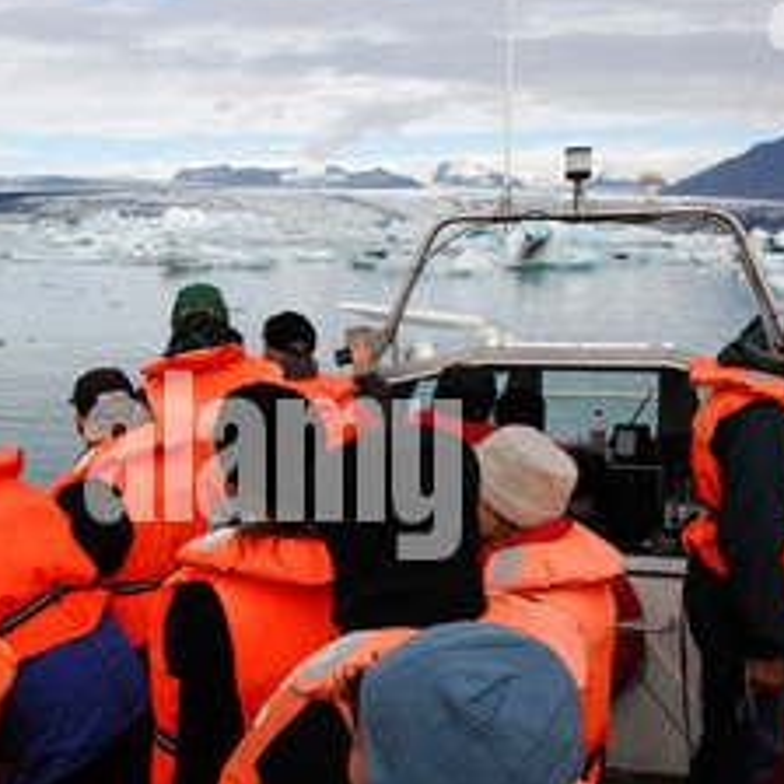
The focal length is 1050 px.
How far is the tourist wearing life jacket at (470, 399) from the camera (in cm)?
318.6
